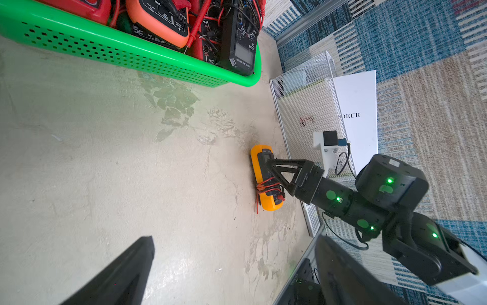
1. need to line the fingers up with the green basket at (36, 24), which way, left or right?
left
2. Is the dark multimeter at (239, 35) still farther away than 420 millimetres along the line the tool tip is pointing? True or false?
False
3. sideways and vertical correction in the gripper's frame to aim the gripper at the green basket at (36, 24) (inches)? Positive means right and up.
-5.5, 4.2
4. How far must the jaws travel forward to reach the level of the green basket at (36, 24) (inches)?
3.2
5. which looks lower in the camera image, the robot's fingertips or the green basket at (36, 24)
The robot's fingertips
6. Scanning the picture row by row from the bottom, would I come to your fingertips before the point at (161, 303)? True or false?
False
